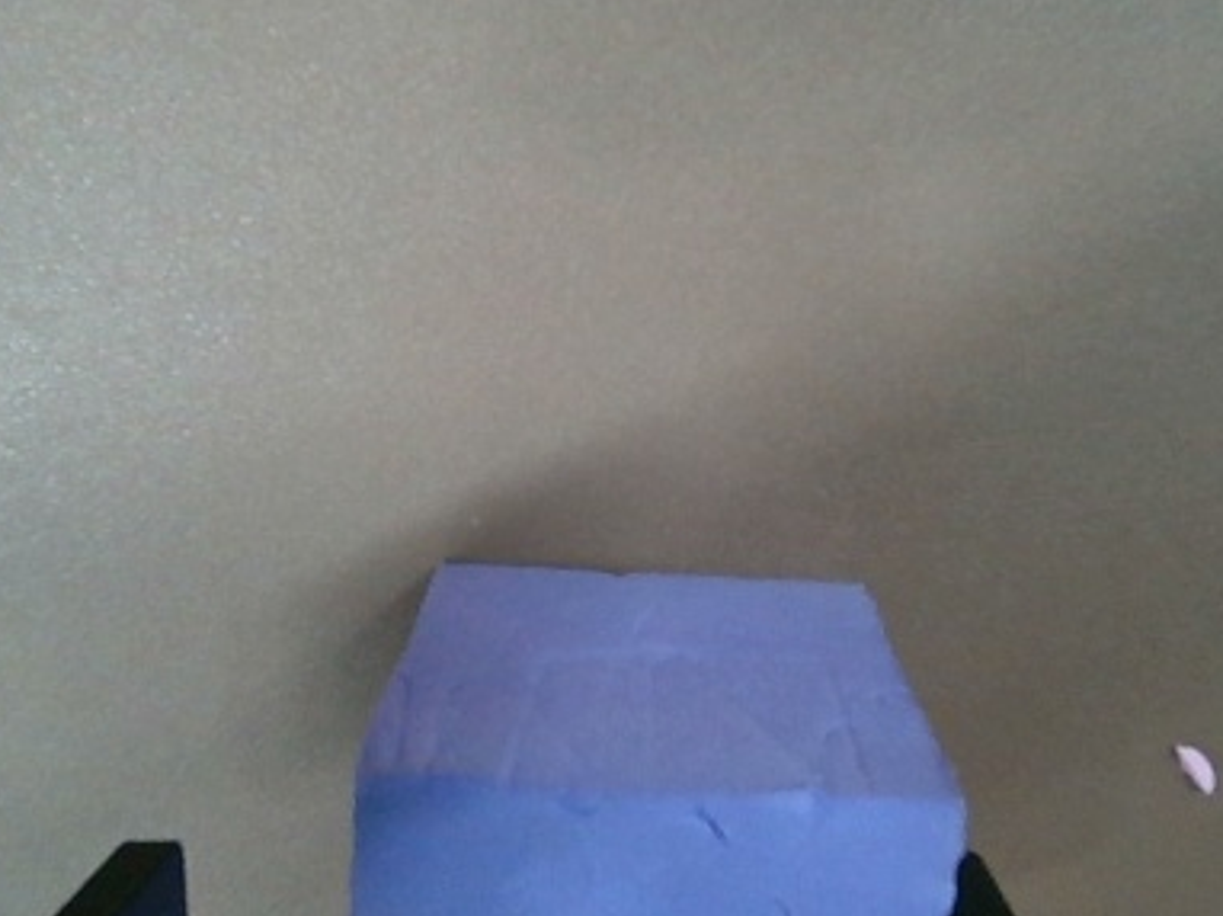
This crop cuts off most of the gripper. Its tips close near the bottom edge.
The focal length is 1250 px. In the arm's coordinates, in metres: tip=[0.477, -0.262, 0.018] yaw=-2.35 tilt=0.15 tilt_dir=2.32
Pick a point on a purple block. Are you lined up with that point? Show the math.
Purple block: pixel (654, 879)
Spot straight below the gripper: (553, 912)
Error right in the picture ≈ 0.014 m
Error up in the picture ≈ 0.026 m
Picture right, in the arm's axes = (cos(yaw), sin(yaw)) = (cos(-2.35), sin(-2.35)) = (-0.703, -0.711)
Picture up, in the arm's axes = (-sin(yaw), cos(yaw)) = (0.711, -0.703)
Move = error right × picture right + error up × picture up = 0.014 × (-0.703, -0.711) + 0.026 × (0.711, -0.703) = (0.009, -0.028) m
New position = tip + move = (0.477, -0.262) + (0.009, -0.028) = (0.486, -0.290) m
Distance to move = √(0.009² + (-0.028)²) = 0.029 m
Lined up (within 0.02 m)? 0.029 ≥ 0.02, so no
